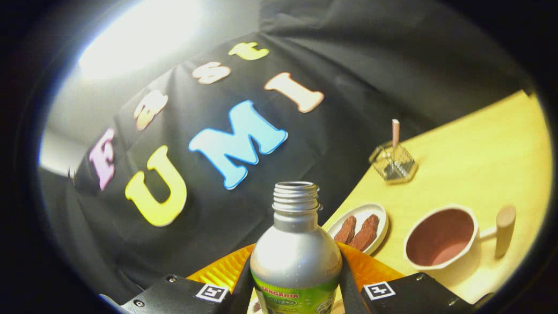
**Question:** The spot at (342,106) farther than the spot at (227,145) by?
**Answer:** Estimated 148mm.

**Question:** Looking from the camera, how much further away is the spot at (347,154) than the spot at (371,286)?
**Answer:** Looks like 685mm.

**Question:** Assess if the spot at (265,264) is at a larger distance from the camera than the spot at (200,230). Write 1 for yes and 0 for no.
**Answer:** 0

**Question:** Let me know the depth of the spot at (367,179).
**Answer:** Close to 627mm.

